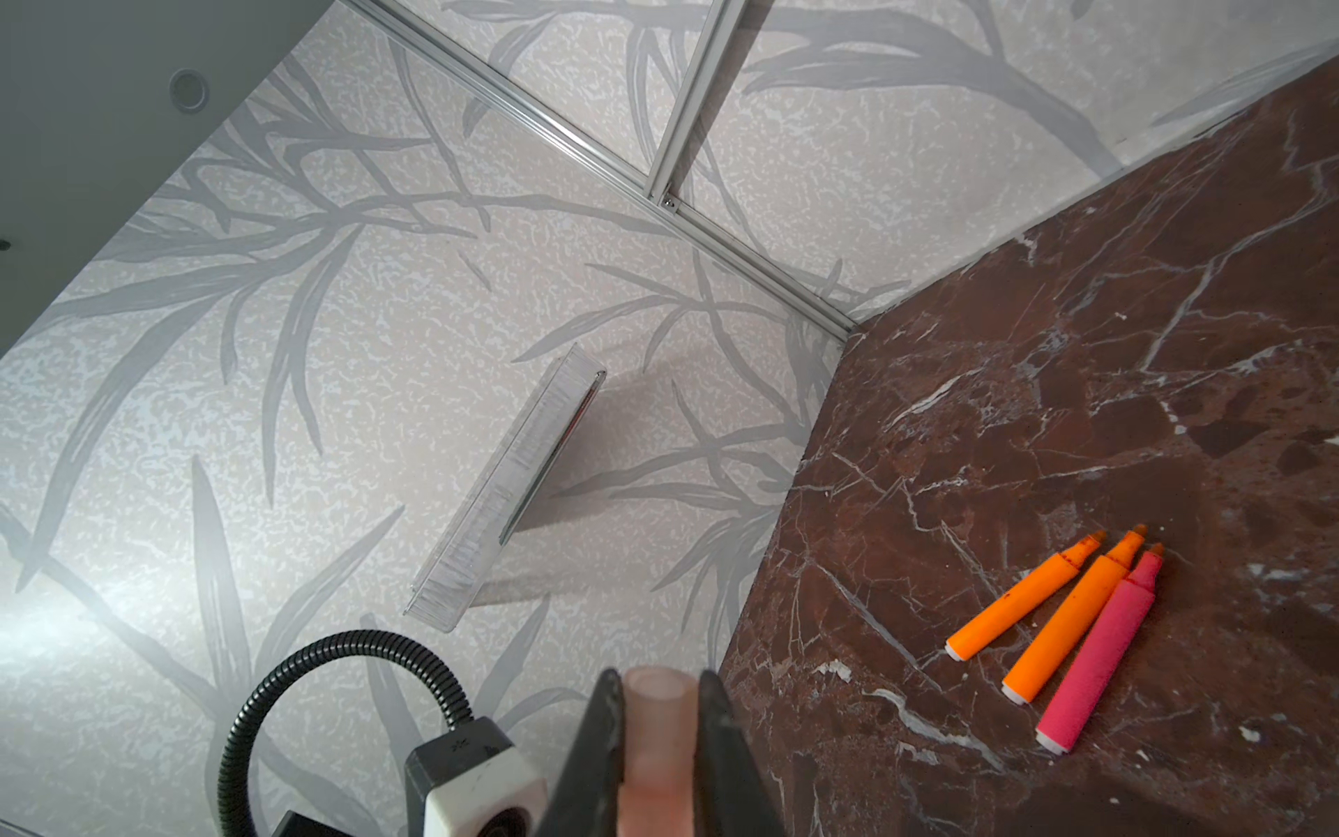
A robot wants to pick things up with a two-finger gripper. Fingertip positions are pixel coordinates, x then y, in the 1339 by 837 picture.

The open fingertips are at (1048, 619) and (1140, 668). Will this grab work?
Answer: Yes

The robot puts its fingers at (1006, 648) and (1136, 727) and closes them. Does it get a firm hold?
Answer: Yes

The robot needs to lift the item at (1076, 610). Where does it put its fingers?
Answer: [[1030, 633], [1133, 706]]

